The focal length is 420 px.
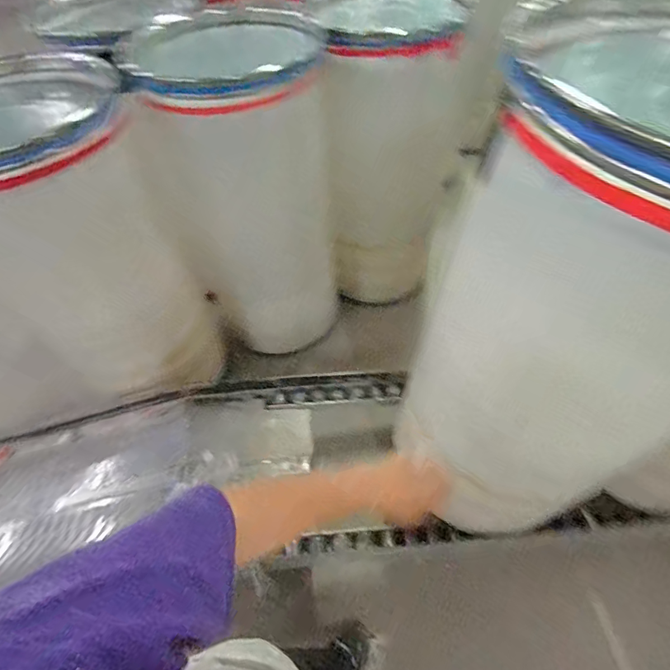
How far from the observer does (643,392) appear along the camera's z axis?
0.83 metres

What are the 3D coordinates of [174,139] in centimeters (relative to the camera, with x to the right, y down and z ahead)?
(-47.1, -57.2, 123.6)

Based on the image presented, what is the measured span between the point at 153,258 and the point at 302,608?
121.8cm

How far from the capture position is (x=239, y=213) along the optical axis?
1.53 meters

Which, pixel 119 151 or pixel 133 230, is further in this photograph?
pixel 133 230

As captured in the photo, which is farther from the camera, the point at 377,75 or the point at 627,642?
the point at 377,75

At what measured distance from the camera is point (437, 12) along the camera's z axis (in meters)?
1.35

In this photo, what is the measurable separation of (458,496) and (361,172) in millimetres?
1153

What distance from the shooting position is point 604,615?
1.08 meters

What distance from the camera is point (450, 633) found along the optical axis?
3.674 ft

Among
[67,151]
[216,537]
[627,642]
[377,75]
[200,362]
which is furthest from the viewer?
[200,362]

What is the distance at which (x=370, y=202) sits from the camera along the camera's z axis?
5.345 feet

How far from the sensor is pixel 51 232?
131.1 centimetres

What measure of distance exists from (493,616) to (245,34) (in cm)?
187.4

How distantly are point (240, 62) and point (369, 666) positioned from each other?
183.3 centimetres

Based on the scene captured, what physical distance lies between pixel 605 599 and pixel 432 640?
469 millimetres

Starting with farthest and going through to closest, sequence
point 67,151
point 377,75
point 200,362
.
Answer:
point 200,362
point 377,75
point 67,151

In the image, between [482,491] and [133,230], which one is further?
[133,230]

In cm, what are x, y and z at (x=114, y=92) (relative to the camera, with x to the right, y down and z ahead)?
(-53.5, -58.8, 102.5)

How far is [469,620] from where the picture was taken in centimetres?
112.2

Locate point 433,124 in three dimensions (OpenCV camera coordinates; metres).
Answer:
(0.344, -0.738, 1.471)

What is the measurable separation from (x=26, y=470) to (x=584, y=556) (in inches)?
72.66

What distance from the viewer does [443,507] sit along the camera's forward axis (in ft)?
3.73
